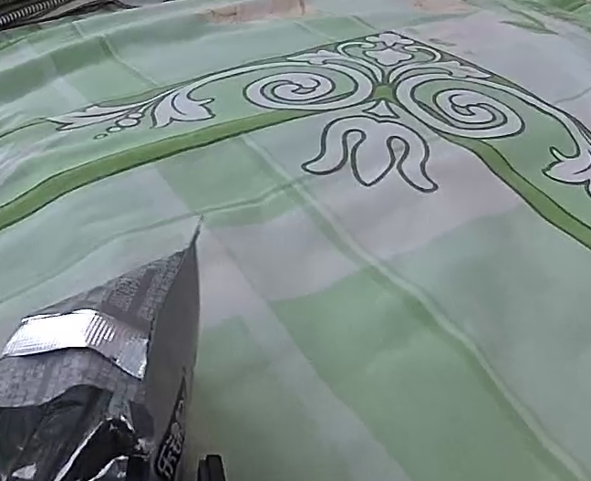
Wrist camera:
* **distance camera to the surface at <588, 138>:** 27.4 cm
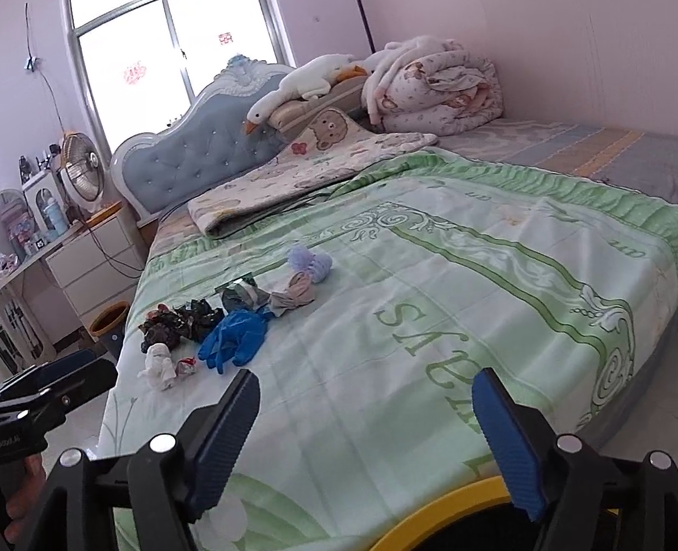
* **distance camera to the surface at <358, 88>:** 177.0 cm
